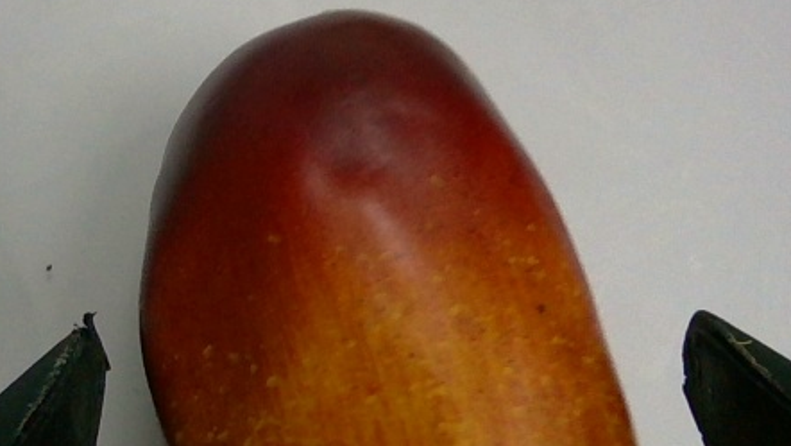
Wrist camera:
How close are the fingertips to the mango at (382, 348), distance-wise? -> roughly 2.5 centimetres
